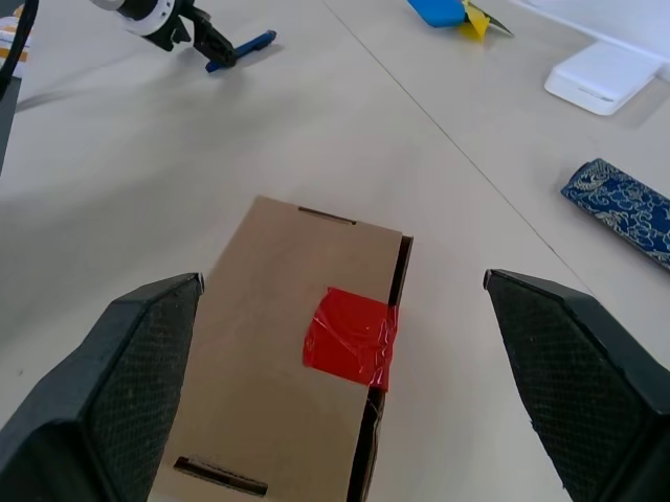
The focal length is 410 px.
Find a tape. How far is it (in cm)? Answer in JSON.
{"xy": [351, 337], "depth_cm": 18.4}
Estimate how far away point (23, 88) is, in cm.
41.4
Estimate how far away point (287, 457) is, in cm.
15.1
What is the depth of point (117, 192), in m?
0.324
